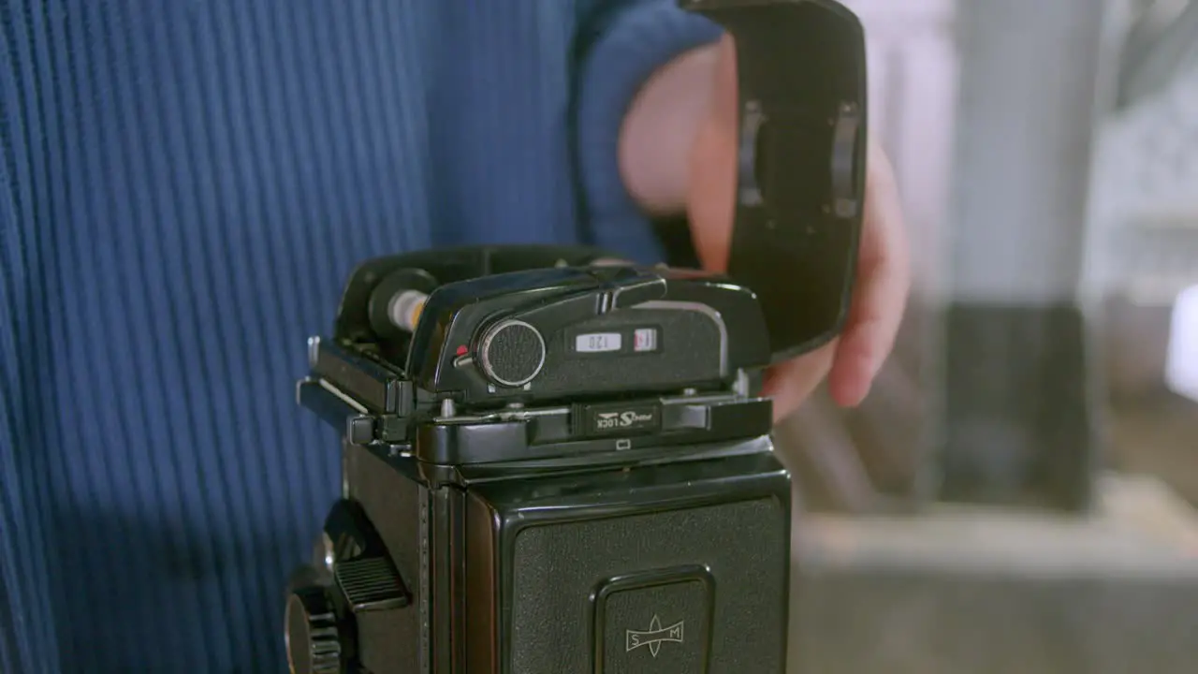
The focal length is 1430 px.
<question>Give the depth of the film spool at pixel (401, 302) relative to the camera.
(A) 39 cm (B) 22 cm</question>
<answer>(A) 39 cm</answer>
